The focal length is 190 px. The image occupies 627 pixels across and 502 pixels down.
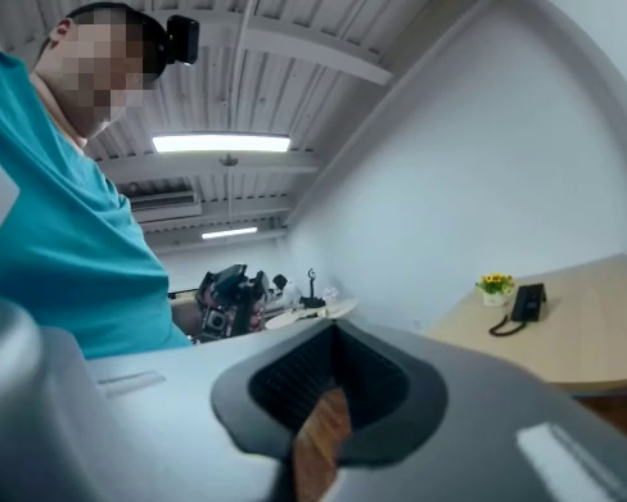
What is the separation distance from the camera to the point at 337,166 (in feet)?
7.482

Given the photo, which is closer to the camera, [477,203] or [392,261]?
[477,203]

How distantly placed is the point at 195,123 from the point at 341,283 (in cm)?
264.3

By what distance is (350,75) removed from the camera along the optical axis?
132.1 centimetres

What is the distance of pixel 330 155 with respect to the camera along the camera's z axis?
2200 mm

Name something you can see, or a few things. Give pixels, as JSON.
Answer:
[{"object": "telephone", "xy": [527, 302]}]

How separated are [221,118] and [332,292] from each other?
205.9cm

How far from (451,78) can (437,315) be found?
181.9cm

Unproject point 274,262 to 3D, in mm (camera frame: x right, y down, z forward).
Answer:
(-1046, 314, 5176)

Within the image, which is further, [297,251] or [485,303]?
[297,251]

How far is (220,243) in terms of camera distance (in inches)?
177.41

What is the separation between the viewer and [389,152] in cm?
150.0

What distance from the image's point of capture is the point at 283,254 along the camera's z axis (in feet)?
16.762

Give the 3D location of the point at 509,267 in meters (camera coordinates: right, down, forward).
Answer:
(1.162, 0.133, 0.837)

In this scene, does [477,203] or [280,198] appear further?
[280,198]

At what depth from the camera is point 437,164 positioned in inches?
44.84

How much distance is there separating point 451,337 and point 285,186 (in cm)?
339.4

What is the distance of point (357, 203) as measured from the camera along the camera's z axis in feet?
6.834
